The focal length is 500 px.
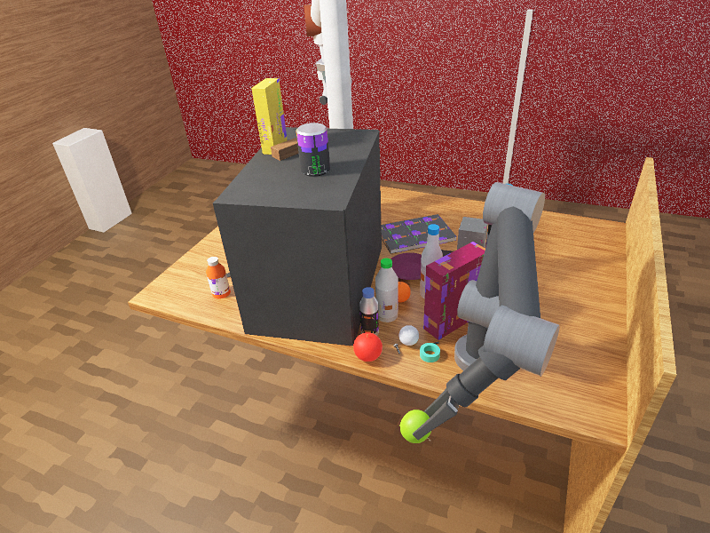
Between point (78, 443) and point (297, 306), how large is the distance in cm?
139.2

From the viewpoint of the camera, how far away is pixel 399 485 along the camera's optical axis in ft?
6.00

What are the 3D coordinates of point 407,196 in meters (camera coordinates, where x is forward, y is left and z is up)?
(1.969, -0.208, 0.274)

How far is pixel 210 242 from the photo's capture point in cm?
176.7

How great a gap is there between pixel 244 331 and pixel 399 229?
66.8 cm

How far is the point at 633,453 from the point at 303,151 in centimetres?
97.5

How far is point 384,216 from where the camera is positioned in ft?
6.09

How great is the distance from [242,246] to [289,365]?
124.3cm

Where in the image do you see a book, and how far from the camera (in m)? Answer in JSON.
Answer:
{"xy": [414, 234], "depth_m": 1.720}

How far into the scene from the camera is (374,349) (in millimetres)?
1239

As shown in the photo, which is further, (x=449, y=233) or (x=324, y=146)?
(x=449, y=233)

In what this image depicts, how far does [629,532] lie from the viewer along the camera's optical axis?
165.7 cm

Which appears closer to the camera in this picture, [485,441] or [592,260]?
[592,260]

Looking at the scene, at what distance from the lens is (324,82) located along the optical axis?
1893 millimetres

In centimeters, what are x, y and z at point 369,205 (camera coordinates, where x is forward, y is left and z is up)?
(138.8, -4.1, 16.9)

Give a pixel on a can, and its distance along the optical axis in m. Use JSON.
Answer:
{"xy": [313, 149], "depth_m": 1.181}

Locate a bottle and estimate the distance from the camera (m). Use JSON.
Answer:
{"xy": [369, 312], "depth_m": 1.289}

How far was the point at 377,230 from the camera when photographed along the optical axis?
1568 mm

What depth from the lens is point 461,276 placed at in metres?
1.25
